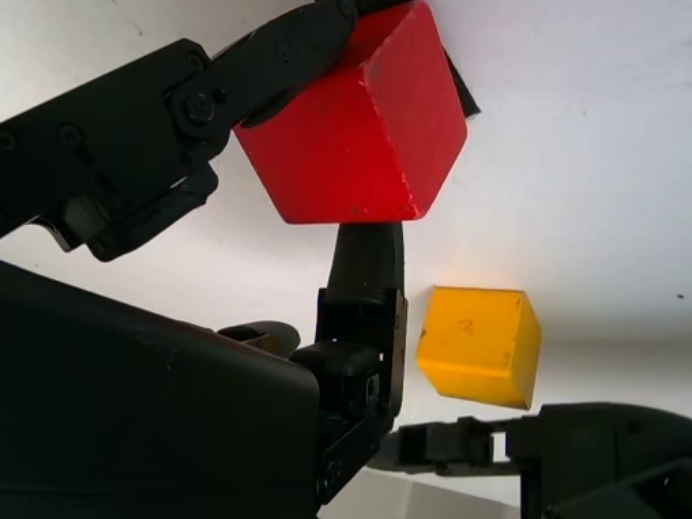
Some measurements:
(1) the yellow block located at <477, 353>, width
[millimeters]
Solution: 63
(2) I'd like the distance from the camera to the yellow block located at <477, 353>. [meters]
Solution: 0.262
